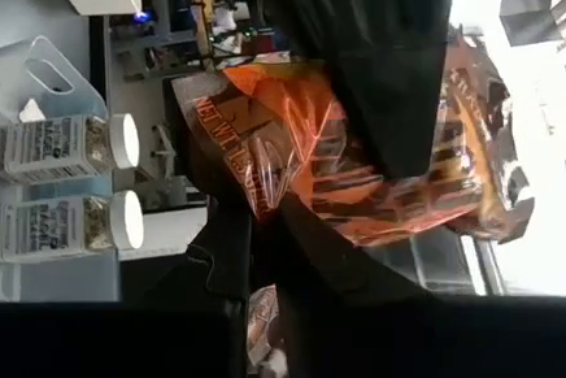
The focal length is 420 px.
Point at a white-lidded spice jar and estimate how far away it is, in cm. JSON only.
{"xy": [64, 227], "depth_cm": 30.6}
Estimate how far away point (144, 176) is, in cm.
440.1
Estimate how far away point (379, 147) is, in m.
0.114
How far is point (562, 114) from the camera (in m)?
3.275
